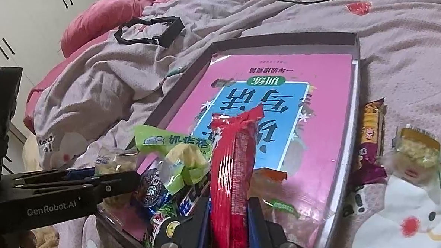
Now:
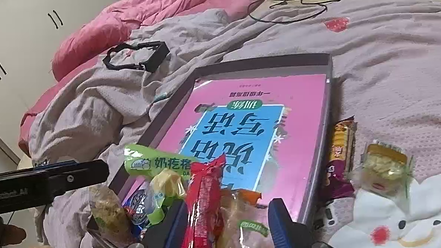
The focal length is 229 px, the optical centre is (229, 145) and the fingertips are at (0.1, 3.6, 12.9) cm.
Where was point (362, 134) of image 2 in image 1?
[391, 118]
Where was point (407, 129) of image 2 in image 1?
[437, 116]
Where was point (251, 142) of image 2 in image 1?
[273, 120]
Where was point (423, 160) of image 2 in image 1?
out of view
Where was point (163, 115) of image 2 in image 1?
[177, 90]
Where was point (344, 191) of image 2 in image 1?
[376, 176]
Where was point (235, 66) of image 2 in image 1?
[255, 42]
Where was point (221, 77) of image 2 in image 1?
[240, 52]
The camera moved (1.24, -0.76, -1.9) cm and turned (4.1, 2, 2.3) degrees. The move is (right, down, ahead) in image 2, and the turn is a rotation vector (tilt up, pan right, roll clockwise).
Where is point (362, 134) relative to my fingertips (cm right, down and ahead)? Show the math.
Same point in image 1: (391, 118)
Lens distortion: too large to triangulate
Depth by eye ≈ 19.6 cm
Right of the camera ≈ 12.9 cm
Down from the camera ≈ -1.1 cm
From the fingertips = (right, down, depth) − fingertips = (12.9, -1.1, 19.6) − (0.1, 3.6, 12.9) = (12.8, -4.7, 6.7) cm
Between the fingers? no
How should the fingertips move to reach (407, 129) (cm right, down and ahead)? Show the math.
Same point in image 1: (437, 116)
Lens distortion: too large to triangulate
Depth by eye ≈ 17.0 cm
Right of the camera ≈ 17.1 cm
Down from the camera ≈ -1.6 cm
From the fingertips = (right, down, depth) − fingertips = (17.1, -1.6, 17.0) − (0.1, 3.6, 12.9) = (17.0, -5.2, 4.1) cm
Between the fingers? no
